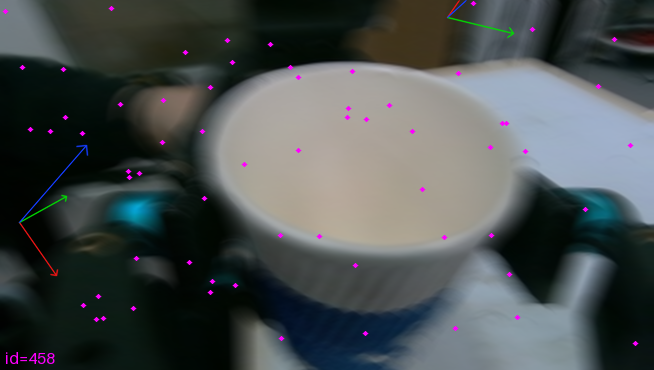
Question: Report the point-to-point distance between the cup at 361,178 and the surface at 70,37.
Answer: ~243.6 cm

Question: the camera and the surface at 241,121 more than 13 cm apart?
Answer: no

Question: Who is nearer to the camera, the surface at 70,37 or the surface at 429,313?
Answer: The surface at 429,313.

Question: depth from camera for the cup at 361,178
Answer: The depth is 10.5 cm.

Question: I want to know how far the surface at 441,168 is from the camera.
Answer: The camera is 9.5 cm from the surface at 441,168.

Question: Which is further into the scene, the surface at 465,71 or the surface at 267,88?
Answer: the surface at 465,71

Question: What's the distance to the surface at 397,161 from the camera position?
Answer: Estimated at 10.2 cm.

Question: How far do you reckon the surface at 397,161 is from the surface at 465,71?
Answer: They're about 59.2 cm apart.

